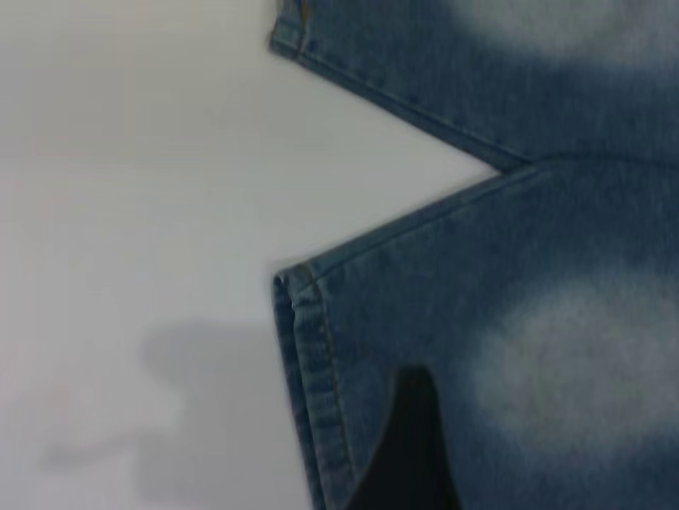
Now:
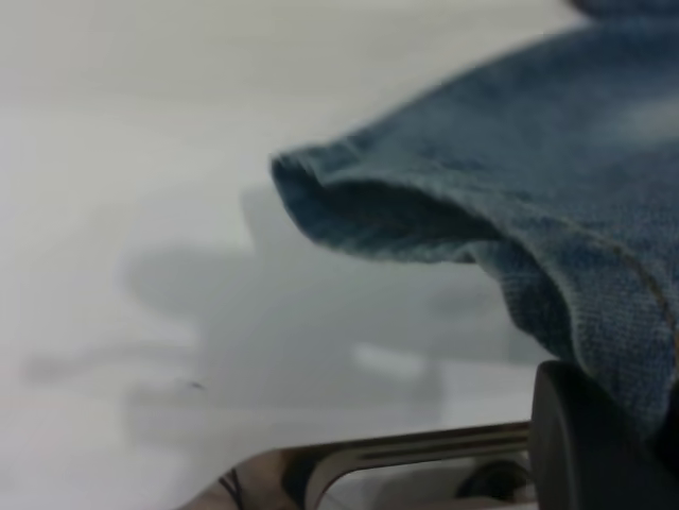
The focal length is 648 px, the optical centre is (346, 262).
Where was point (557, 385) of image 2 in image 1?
on the gripper
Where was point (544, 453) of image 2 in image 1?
on the gripper
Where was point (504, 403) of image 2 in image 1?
out of view
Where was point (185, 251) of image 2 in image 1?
out of view
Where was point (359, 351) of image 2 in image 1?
out of view
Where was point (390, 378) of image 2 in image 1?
out of view
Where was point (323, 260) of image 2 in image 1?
out of view
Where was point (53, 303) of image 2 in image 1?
out of view
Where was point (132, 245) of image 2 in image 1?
out of view
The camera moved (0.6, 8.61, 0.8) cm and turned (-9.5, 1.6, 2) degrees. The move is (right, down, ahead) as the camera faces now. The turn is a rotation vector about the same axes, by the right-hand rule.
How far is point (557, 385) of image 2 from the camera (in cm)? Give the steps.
Same point in image 1: it moves with the camera, so can't triangulate
Depth by eye ≈ 11.5 cm
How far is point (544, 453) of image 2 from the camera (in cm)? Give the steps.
Same point in image 1: it moves with the camera, so can't triangulate
Depth by eye ≈ 11.7 cm
